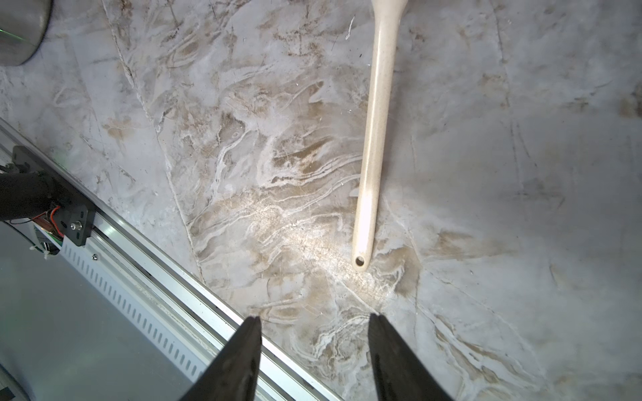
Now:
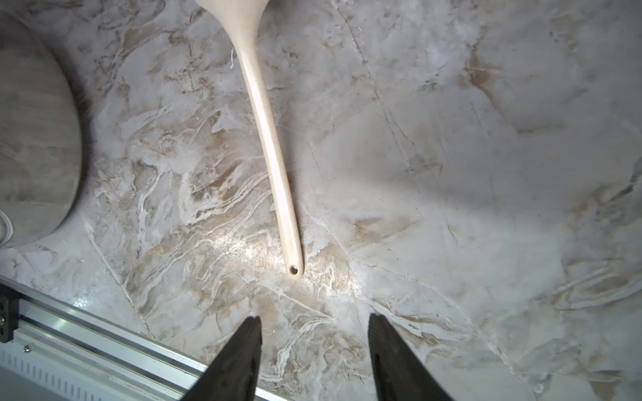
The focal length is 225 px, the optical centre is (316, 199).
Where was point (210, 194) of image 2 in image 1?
[291, 164]
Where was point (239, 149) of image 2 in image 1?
[332, 125]
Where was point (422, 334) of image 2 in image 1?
[482, 367]
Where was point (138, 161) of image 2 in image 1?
[228, 114]
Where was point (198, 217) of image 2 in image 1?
[273, 182]
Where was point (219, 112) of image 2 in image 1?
[321, 83]
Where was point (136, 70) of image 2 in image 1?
[247, 22]
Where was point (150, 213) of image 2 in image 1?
[228, 167]
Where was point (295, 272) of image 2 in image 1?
[360, 263]
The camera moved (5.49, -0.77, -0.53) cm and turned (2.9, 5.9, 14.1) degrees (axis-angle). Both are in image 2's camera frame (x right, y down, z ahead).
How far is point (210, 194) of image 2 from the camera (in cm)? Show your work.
Match in image 1: (291, 164)
Lens distortion: small
Without the rotation = (291, 164) rotated by (-2.9, -5.9, -14.1) degrees = (261, 185)
Parallax in x = 261 - 210 = 51 px
Pixels from centre = 261 - 316 = -55 px
Depth = (focal length * move right - pixels from centre * move ahead) / parallax = (225 * 5.49 - (-55) * (-0.53)) / 51 = (1235.25 - 29.15) / 51 = 1206.1 / 51 = 23.6 cm
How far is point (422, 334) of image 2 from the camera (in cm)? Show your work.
Match in image 1: (482, 367)
Lens distortion: small, but non-square pixels can throw off triangulation
Depth by eye ≈ 20.9 cm
